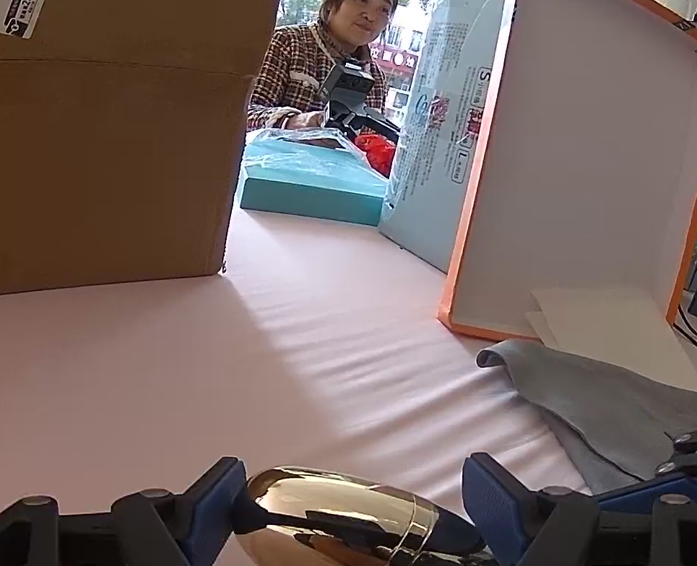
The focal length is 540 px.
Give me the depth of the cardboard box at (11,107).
The depth is 24.8 centimeters.
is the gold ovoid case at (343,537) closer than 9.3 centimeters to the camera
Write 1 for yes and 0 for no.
0
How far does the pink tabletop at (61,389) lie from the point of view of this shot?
About 23.1 centimeters.
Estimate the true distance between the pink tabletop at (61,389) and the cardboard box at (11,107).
roughly 15.9 centimeters
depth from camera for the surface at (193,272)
Around 37.9 centimeters.
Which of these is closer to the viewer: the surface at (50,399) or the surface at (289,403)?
Going with the surface at (50,399).
